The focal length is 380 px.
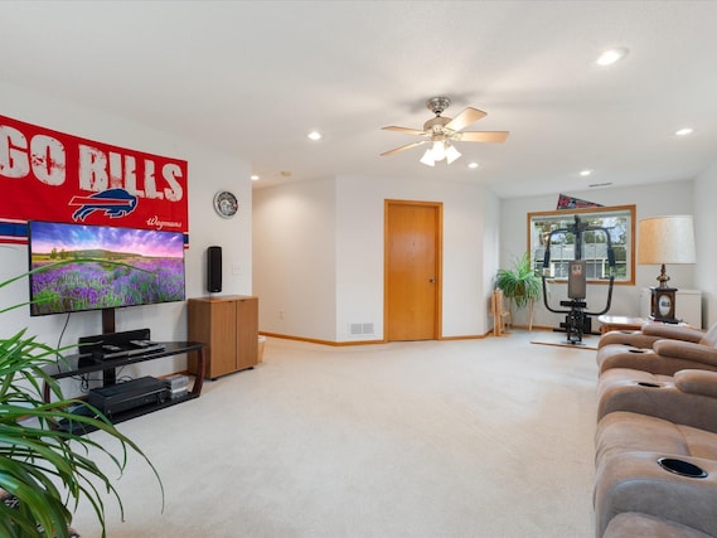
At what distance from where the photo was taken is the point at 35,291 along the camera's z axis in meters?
2.56

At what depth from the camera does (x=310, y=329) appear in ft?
17.9

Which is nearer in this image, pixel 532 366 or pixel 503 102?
pixel 503 102

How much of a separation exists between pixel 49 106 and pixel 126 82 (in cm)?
76

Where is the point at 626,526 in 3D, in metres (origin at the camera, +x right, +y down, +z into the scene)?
(0.76, 0.72, 1.05)

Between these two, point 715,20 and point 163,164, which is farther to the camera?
point 163,164

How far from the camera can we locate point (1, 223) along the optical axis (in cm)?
265

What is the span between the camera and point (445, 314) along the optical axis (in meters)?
5.66

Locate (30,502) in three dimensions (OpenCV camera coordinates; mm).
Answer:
(-461, 329, 539)

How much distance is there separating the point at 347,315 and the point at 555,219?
13.6 feet

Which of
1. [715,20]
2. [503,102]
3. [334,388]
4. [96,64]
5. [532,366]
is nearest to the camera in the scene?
[715,20]

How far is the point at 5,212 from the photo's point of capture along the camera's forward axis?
105 inches

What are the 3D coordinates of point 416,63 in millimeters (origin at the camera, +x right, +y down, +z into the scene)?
(362, -1278, 2340)

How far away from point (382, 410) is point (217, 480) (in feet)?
4.37

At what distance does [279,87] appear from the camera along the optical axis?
2701 mm

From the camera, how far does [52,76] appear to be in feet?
8.54

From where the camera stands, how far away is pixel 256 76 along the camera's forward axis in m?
2.55

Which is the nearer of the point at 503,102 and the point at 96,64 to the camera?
the point at 96,64

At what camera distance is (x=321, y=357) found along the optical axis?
4637 millimetres

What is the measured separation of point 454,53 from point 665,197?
533 cm

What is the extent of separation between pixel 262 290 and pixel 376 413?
3582 mm

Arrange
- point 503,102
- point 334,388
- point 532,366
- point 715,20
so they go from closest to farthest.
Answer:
point 715,20 < point 503,102 < point 334,388 < point 532,366

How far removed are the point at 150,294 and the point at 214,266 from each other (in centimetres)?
80
